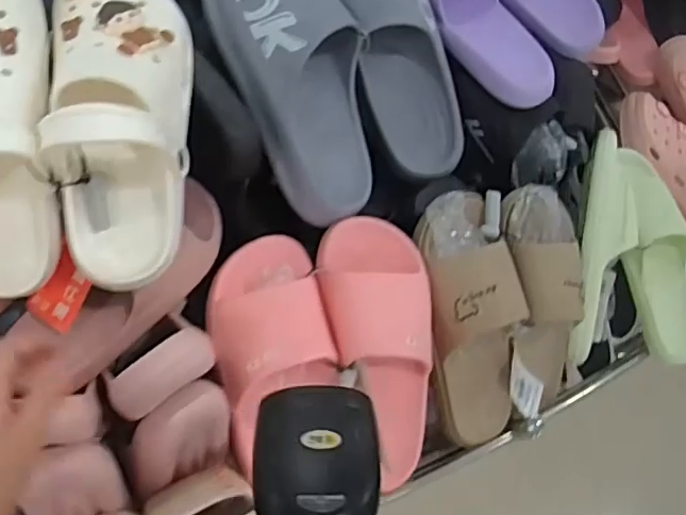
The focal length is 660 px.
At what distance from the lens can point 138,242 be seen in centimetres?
47.2

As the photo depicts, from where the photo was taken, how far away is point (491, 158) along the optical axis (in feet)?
2.232

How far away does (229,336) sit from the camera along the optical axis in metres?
0.551

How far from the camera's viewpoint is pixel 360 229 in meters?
0.588

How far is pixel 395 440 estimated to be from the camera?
567mm

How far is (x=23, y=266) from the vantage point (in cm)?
45.6

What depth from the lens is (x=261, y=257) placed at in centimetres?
58.6

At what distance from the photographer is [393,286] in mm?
581

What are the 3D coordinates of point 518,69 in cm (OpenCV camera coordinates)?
(19.8, -18.8, 65.2)

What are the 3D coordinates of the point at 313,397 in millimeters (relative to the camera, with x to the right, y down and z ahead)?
(-15, 76, 359)

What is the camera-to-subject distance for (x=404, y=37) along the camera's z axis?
647 millimetres

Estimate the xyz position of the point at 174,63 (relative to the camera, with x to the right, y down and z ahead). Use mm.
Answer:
(-117, -146, 466)
